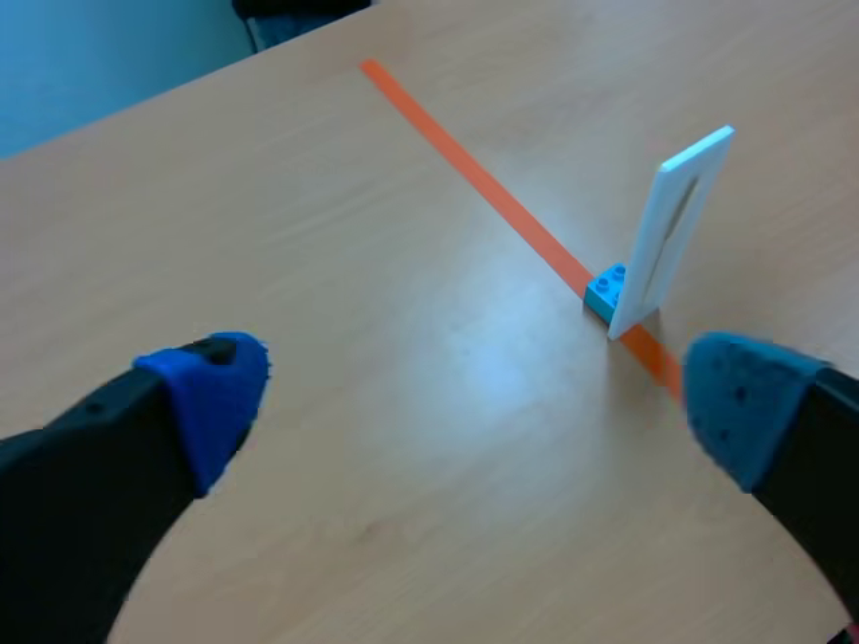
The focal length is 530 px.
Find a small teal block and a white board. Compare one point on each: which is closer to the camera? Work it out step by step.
Small teal block: at (604, 291), depth: about 35.8 cm
White board: at (685, 180), depth: about 26.2 cm
Compare the depths: 26.2 < 35.8
Answer: white board
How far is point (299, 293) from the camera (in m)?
0.40
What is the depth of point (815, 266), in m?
0.37
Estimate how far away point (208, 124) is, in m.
0.51
